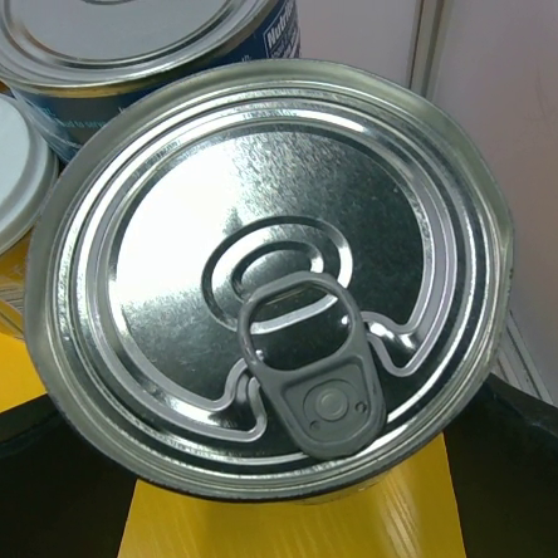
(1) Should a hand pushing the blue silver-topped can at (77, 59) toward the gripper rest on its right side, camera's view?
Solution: no
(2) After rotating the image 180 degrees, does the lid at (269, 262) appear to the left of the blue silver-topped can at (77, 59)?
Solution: yes
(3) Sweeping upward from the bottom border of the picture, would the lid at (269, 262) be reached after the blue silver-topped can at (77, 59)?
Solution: no
